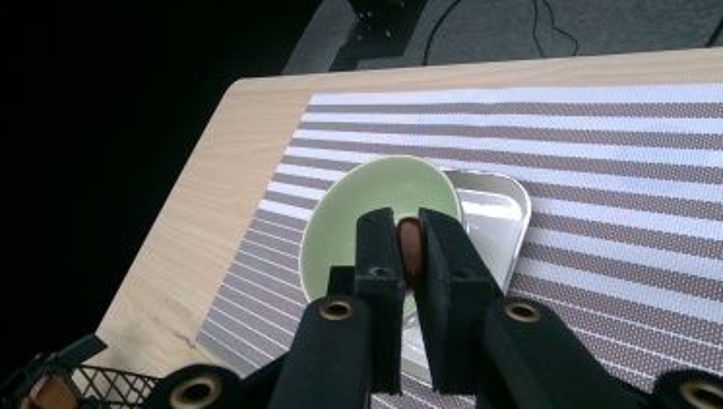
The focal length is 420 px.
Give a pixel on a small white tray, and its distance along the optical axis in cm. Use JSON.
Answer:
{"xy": [495, 212], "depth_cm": 30.5}

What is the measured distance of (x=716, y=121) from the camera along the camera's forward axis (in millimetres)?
256

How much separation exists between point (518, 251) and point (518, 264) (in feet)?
0.047

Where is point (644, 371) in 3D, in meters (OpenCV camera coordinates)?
(0.151, 0.089, 0.222)

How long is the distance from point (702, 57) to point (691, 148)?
0.070 metres

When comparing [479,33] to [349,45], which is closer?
[479,33]

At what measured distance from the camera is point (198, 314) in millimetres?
444

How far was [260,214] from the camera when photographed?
460 mm

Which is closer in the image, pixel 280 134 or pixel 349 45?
pixel 280 134

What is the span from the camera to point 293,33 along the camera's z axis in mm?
1488

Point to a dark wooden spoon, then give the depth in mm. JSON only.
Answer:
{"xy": [411, 247], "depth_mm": 100}

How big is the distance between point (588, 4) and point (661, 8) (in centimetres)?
18.9

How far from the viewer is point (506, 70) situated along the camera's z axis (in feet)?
1.184

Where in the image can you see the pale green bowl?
(359,210)

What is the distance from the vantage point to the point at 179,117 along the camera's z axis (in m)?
1.147

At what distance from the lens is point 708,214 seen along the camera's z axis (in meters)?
0.237

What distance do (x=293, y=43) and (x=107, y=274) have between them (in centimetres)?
97.0

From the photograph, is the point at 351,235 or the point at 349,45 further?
the point at 349,45

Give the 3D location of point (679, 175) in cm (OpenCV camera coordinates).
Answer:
(19.3, -1.8, 25.4)

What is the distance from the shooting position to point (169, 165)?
1131 mm
